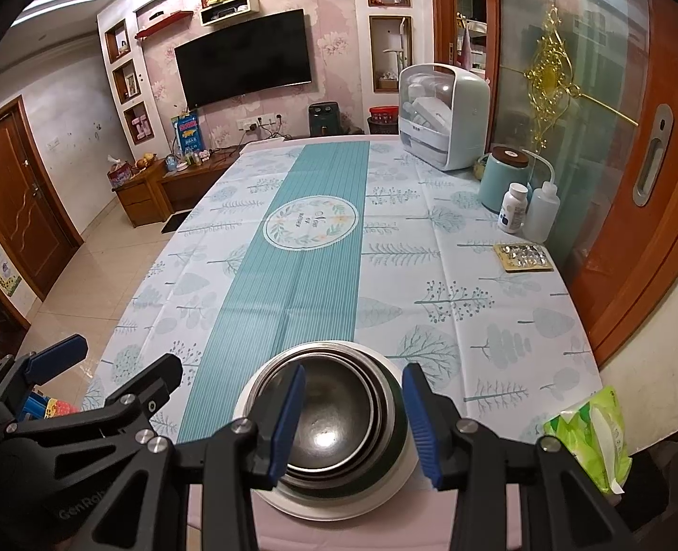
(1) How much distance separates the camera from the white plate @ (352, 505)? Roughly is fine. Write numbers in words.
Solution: twenty-three centimetres
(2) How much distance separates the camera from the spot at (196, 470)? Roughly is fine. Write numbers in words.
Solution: six centimetres
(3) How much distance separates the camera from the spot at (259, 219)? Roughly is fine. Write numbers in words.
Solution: sixty-five centimetres
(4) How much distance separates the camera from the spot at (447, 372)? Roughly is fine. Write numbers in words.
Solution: thirty-five centimetres
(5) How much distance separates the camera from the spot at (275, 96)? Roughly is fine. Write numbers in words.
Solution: one hundred ninety-six centimetres
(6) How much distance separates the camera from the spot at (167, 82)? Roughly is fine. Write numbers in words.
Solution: one hundred seventy-nine centimetres
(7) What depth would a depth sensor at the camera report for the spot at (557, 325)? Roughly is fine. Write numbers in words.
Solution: thirty-seven centimetres
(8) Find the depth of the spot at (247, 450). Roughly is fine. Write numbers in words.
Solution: seven centimetres
